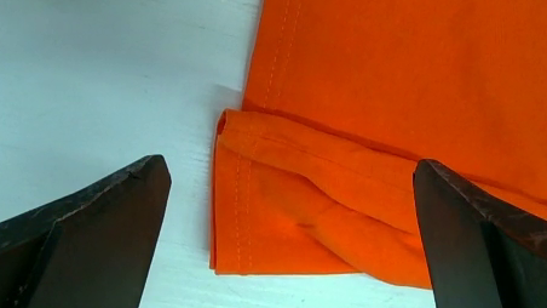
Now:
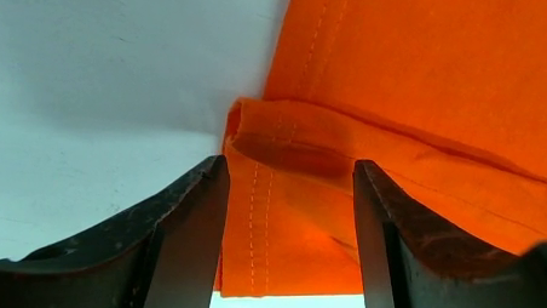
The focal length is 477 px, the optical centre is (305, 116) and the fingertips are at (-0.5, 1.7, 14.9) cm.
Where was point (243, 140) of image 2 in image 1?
[228, 142]
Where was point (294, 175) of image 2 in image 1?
[266, 170]
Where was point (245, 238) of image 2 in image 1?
[232, 223]
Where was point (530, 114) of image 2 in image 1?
[430, 120]
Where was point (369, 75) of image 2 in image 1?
[312, 94]
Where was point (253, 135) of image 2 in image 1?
[235, 139]
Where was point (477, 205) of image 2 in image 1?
[401, 189]
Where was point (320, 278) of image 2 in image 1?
[290, 259]
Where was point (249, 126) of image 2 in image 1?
[232, 131]
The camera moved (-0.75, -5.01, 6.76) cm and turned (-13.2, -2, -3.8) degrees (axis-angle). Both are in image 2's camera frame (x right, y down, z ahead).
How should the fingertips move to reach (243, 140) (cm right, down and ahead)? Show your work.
In image 1: (228, 142)
Lens distortion: small
With the camera's turn undone = (228, 142) rotated by (13.2, 2, 3.8) degrees = (246, 27)
Disparity in y = 27 - 140 = -113 px
Pixels from centre = 27 - 116 = -89 px
Depth = (focal length × move down - pixels from centre × move ahead) / disparity = (477 × (-5.01) - (-89) × 6.76) / (-113) = (-2389.77 - (-601.64)) / (-113) = -1788.13 / (-113) = 15.8 cm
Right of the camera = (x - centre x) × depth / focal length = (243 - 305) × 15.8 / 477 = -2.1 cm
Down from the camera = (y - centre y) × depth / focal length = (140 - 116) × 15.8 / 477 = 0.8 cm
From the fingertips = (right, down, depth) - fingertips = (-2.1, 0.8, 15.8) - (-0.5, 1.7, 14.9) = (-1.6, -0.9, 0.9) cm
Is that point where the fingertips would close? maybe
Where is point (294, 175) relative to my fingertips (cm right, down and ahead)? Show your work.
In image 1: (266, 170)
Lens distortion: small
With the camera's turn undone = (266, 170) rotated by (13.2, 2, 3.8) degrees = (283, 58)
Disparity in y = 58 - 175 = -117 px
Pixels from centre = 58 - 116 = -58 px
Depth = (focal length × move down - pixels from centre × move ahead) / disparity = (477 × (-5.01) - (-58) × 6.76) / (-117) = (-2389.77 - (-392.08)) / (-117) = -1997.69 / (-117) = 17.1 cm
Right of the camera = (x - centre x) × depth / focal length = (294 - 305) × 17.1 / 477 = -0.4 cm
Down from the camera = (y - centre y) × depth / focal length = (175 - 116) × 17.1 / 477 = 2.1 cm
From the fingertips = (right, down, depth) - fingertips = (-0.4, 2.1, 17.1) - (-0.5, 1.7, 14.9) = (0.1, 0.4, 2.2) cm
Is that point where the fingertips would close? no
